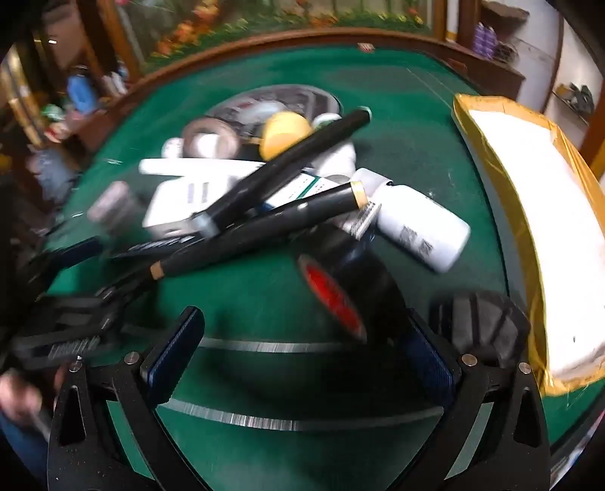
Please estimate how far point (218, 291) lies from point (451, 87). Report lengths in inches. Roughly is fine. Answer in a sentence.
I get 21in.
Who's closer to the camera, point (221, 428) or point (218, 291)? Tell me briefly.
Point (221, 428), by the look of it.
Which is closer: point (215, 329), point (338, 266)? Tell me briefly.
Point (338, 266).
